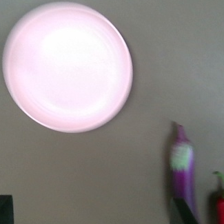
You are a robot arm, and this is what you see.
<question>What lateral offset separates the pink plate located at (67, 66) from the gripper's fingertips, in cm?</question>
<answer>5.8 centimeters to the left</answer>
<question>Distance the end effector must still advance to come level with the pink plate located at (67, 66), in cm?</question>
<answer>27.8 centimeters</answer>
